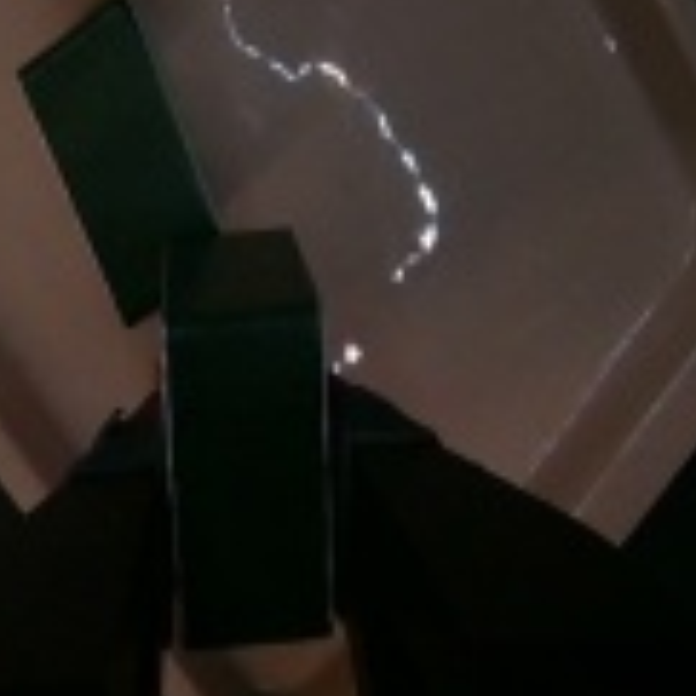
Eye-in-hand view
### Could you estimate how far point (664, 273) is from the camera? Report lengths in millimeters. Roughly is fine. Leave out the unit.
203

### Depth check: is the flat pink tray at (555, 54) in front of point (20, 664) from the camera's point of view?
nope

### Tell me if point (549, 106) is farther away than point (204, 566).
yep

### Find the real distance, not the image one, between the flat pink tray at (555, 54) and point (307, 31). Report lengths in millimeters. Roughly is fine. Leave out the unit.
51

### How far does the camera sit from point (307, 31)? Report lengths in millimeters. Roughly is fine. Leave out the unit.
179

